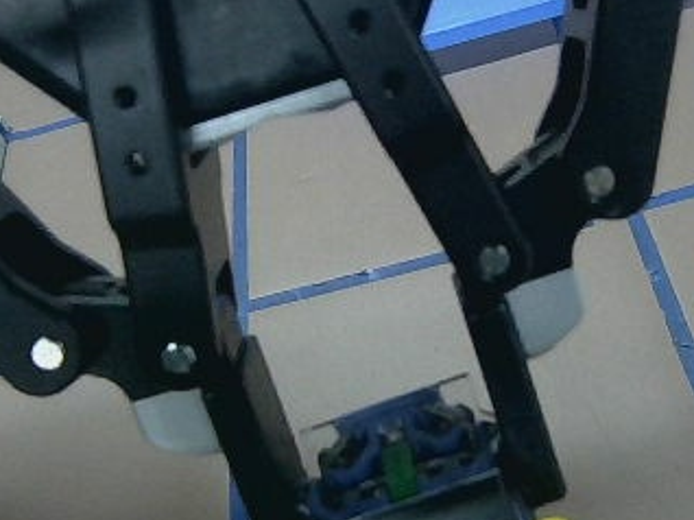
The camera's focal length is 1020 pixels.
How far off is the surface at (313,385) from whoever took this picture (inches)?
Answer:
about 21.9 in
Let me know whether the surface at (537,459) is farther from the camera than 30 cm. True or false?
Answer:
false
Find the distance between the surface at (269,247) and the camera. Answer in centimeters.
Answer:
about 64.2 cm
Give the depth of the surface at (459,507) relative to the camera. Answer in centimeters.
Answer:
about 15.6 cm
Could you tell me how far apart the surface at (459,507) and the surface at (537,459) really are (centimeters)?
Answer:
about 1.6 cm
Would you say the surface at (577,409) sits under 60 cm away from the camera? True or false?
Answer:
true
